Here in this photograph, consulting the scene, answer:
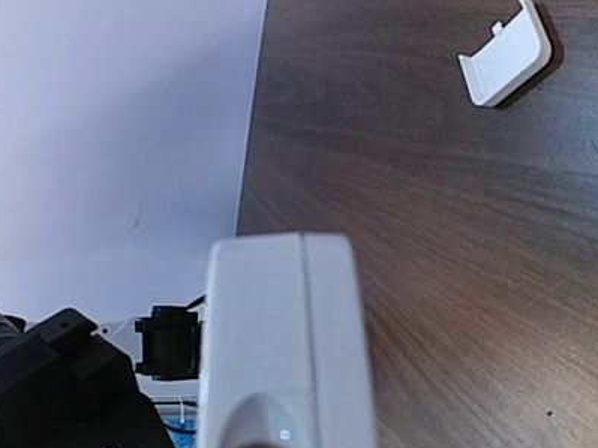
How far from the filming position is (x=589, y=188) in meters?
0.194

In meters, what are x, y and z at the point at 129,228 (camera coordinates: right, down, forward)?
(-0.255, 0.006, 0.738)

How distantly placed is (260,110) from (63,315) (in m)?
0.541

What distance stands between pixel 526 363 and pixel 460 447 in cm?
7.2

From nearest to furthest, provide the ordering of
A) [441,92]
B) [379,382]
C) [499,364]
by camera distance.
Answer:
[499,364] → [441,92] → [379,382]

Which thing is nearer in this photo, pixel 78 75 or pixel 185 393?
pixel 78 75

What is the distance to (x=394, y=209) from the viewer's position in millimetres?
345

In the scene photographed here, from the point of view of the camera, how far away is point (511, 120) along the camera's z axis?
0.793 ft

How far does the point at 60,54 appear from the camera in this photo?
633 millimetres

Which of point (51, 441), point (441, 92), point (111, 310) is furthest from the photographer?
point (111, 310)

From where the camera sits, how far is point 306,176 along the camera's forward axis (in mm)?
500

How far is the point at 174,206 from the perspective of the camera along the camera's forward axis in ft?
2.454

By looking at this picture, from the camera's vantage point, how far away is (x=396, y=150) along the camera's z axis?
0.346 meters

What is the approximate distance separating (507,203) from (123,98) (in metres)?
0.586

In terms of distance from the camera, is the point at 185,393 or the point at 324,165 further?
the point at 185,393

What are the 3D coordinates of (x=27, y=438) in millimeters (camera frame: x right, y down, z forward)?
(-83, 66, 132)

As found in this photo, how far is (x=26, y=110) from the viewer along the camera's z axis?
64.1 centimetres

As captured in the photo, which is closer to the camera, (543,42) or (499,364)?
(543,42)

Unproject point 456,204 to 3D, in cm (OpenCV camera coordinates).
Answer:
(9.0, -1.1, 28.3)

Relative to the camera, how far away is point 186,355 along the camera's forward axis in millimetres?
556

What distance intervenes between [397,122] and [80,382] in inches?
10.75

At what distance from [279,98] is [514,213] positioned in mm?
404

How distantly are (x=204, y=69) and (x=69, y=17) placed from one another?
0.211 m
